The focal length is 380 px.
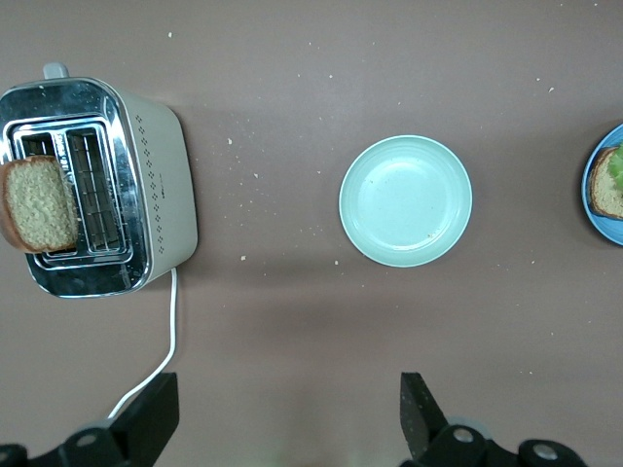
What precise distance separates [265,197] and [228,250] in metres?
0.106

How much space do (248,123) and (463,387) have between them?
562 mm

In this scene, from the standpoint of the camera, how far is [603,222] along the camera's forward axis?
56.8 cm

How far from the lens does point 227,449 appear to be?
68.1cm

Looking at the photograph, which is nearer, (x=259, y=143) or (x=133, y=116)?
(x=133, y=116)

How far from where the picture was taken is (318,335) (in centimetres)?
63.3

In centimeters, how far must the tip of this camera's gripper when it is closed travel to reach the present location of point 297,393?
53.3

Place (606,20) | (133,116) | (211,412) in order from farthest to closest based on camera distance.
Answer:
(211,412), (606,20), (133,116)

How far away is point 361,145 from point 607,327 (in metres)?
0.498

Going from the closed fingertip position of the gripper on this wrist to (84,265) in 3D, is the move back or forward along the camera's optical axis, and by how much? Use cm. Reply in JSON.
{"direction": "forward", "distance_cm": 27.3}

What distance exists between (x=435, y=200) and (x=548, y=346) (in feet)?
1.031

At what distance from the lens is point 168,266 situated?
503 mm

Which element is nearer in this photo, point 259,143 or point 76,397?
point 259,143

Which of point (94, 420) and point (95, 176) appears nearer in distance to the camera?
point (95, 176)

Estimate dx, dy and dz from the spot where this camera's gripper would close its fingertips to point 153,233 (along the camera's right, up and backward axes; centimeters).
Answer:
(-18.0, 6.8, -28.0)

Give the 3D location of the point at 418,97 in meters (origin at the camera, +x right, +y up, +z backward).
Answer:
(0.154, 0.208, -0.560)

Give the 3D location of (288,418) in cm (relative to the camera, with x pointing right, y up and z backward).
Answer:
(-4.6, -32.0, -66.3)

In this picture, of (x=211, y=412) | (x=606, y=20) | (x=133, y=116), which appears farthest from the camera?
(x=211, y=412)

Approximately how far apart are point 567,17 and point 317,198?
0.439 metres

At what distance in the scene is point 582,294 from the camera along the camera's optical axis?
0.601 metres

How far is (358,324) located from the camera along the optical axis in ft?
2.055

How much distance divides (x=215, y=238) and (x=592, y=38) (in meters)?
0.631

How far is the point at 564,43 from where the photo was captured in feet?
1.766

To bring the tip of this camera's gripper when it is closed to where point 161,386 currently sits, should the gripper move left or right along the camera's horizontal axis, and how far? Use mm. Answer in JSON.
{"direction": "left", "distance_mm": 45}

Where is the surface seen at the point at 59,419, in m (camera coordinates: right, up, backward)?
(-0.466, -0.333, -0.684)

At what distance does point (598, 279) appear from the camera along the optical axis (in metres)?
0.596

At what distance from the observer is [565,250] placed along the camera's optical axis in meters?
0.591
